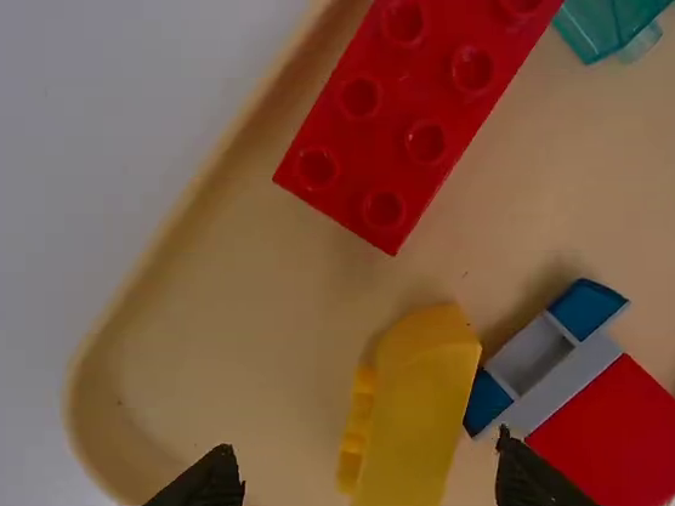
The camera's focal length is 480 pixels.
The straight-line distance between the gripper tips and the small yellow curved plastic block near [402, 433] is 0.012 m.
